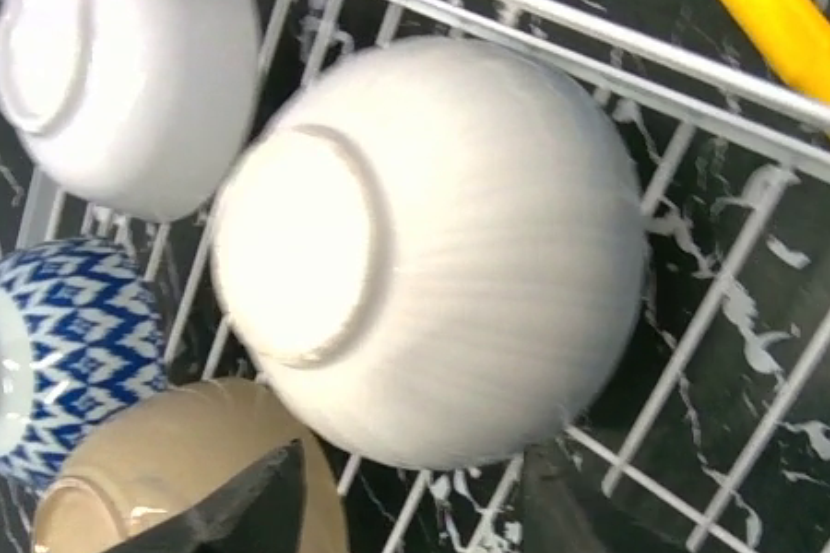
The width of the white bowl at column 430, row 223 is 4 inches.
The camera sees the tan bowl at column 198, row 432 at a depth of 10 inches.
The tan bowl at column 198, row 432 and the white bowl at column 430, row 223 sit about 5 inches from each other.
